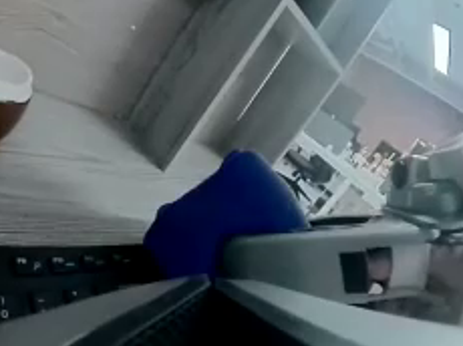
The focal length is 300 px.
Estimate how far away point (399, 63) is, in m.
4.890
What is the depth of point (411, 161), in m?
0.166
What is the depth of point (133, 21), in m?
0.399
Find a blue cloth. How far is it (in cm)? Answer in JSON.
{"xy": [240, 200], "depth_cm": 17.5}
